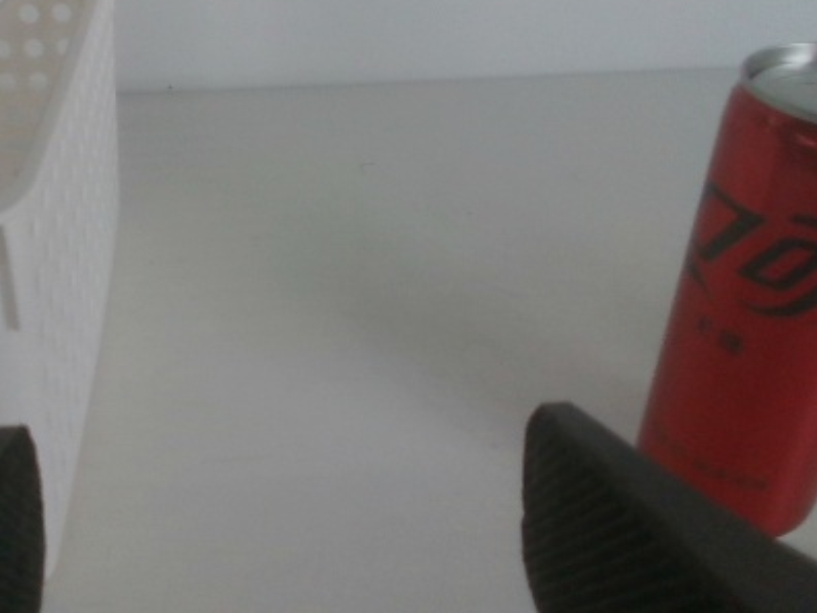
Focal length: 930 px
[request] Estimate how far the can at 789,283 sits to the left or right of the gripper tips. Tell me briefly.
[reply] Something like 126 mm to the right.
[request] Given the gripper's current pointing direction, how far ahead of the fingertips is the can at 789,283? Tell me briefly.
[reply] About 111 mm, forward only.
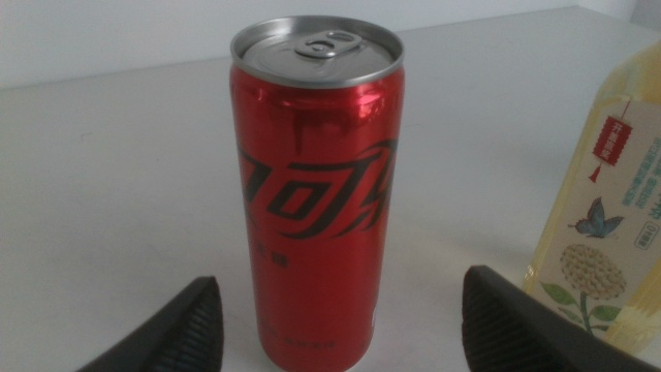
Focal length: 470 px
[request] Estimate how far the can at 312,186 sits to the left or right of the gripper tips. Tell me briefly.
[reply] Something like 10 mm to the left.
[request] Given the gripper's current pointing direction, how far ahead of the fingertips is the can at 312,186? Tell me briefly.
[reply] About 31 mm, forward only.
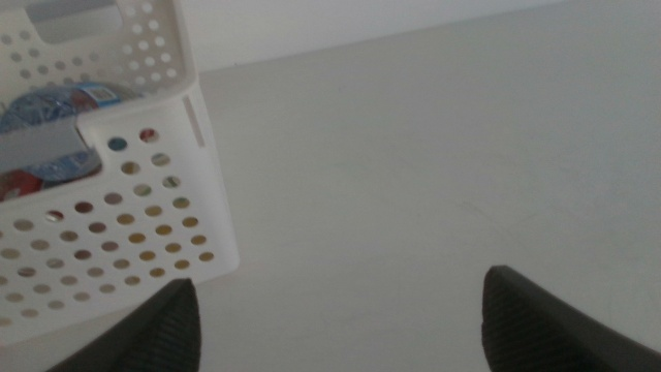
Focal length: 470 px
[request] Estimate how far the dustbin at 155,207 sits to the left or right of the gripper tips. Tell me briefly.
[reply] Something like 98 mm to the left.
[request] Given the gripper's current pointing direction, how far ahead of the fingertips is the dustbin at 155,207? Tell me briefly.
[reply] About 132 mm, forward only.
